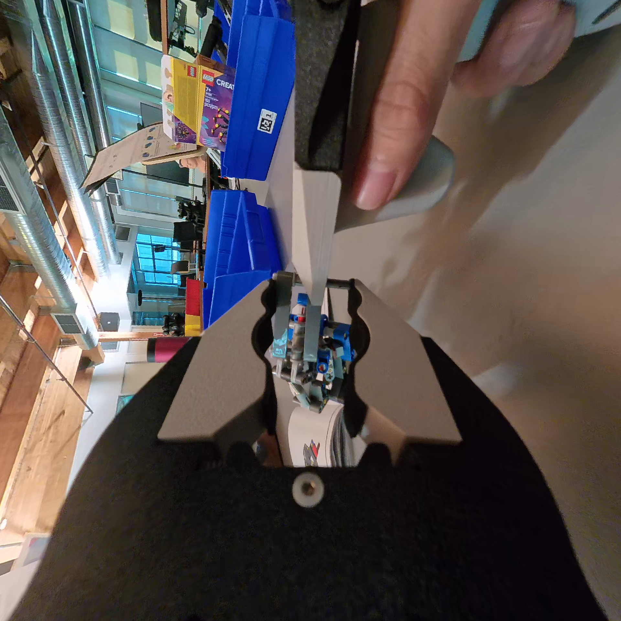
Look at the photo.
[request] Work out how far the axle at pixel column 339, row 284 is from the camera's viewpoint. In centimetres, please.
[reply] Roughly 13.4 cm
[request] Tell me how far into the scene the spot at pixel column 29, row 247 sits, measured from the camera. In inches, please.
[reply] Roughly 136.8 in
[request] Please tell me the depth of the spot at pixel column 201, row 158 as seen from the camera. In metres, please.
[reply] Roughly 3.481 m
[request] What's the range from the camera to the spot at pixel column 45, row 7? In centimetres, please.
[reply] Roughly 368.9 cm
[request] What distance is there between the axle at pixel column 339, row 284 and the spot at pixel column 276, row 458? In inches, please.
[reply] Roughly 14.0 in
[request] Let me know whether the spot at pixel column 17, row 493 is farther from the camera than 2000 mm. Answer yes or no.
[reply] Yes
